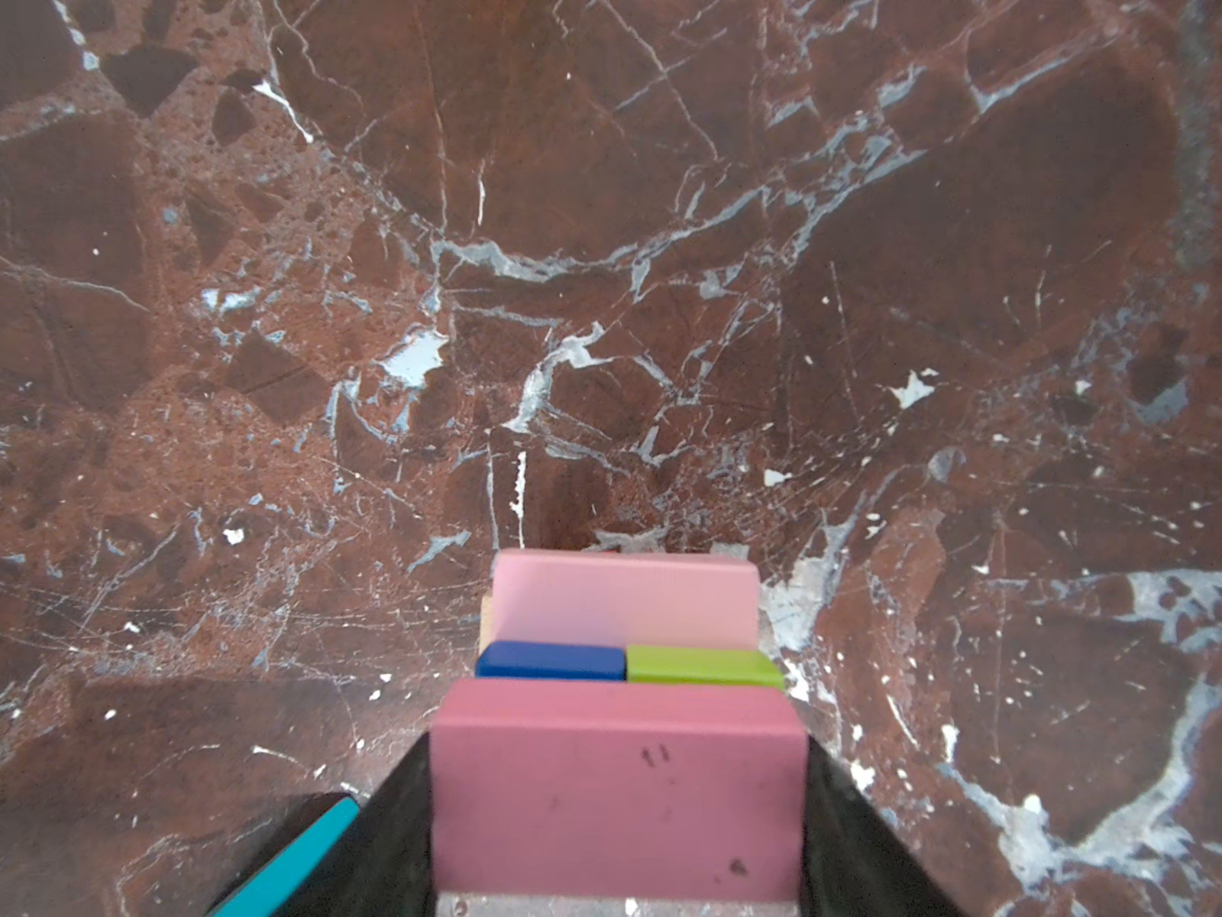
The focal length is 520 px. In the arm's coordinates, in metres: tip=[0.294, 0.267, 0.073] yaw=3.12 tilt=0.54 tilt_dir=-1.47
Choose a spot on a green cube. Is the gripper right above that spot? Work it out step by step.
Green cube: at (656, 663)
Going straight down, the gripper lands at: (605, 756)
Offset right in the image ≈ 0.010 m
Offset up in the image ≈ 0.012 m
Image right, in the arm's axes = (cos(yaw), sin(yaw)) = (cos(3.12), sin(3.12)) = (-1.000, 0.022)
Image up, in the arm's axes = (-sin(yaw), cos(yaw)) = (-0.022, -1.000)
Move = offset right * image right + offset up * image up = 0.010 * (-1.000, 0.022) + 0.012 * (-0.022, -1.000) = (-0.010, -0.012) m
New position = tip + move = (0.294, 0.267) + (-0.010, -0.012) = (0.284, 0.255) m
Distance to move = sqrt((-0.010)^2 + (-0.012)^2) = 0.016 m
Lined up (within 0.02 m)? 0.016 < 0.02, so yes
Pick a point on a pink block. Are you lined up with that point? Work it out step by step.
Pink block: at (600, 788)
Going straight down, the gripper lands at: (605, 756)
Offset right in the image ≈ 0.000 m
Offset up in the image ≈ 0.000 m
Image right, in the arm's axes = (cos(yaw), sin(yaw)) = (cos(3.12), sin(3.12)) = (-1.000, 0.022)
Image up, in the arm's axes = (-sin(yaw), cos(yaw)) = (-0.022, -1.000)
Move = offset right * image right + offset up * image up = 0.000 * (-1.000, 0.022) + 0.000 * (-0.022, -1.000) = (0.000, 0.000) m
New position = tip + move = (0.294, 0.267) + (0.000, 0.000) = (0.294, 0.267) m
Distance to move = sqrt(0.000^2 + 0.000^2) = 0.000 m
Lined up (within 0.02 m)? 0.000 < 0.02, so yes
